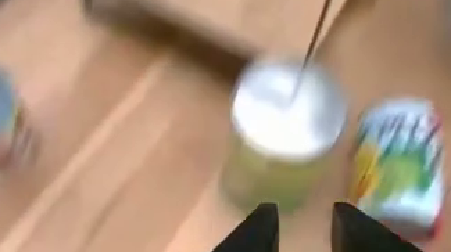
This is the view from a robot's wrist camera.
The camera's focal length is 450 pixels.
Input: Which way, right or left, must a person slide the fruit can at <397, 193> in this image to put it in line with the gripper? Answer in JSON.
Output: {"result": "left"}
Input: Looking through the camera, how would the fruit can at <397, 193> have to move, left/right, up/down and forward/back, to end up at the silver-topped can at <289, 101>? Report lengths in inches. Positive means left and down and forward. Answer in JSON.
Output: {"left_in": 2.7, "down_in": -2.2, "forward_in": -0.8}
